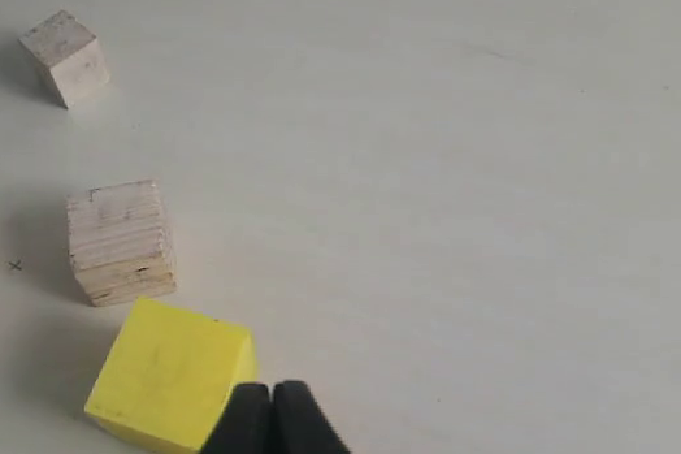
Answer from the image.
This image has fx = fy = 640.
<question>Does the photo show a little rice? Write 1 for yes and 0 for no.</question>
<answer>0</answer>
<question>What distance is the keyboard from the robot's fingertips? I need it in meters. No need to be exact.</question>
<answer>I can't tell, because I don't see any keyboard.</answer>
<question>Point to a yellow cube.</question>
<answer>(172, 376)</answer>
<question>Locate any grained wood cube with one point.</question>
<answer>(120, 241)</answer>
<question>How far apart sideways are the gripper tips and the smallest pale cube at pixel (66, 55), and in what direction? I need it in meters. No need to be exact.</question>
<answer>Left 0.12 m.</answer>
